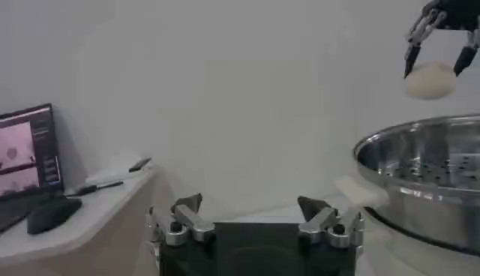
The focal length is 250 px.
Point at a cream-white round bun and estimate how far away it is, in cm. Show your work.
Position in the image: (430, 82)
Edges: (430, 62), (430, 99)
Span in pixels = 99 - 62 = 37 px
True span ≈ 6.3 cm
Distance = focal length × true span / span in pixels = 250 × 6.3 / 37 = 42.6 cm
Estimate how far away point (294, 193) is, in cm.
72.3
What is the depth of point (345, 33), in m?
0.606
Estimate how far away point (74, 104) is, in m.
0.702
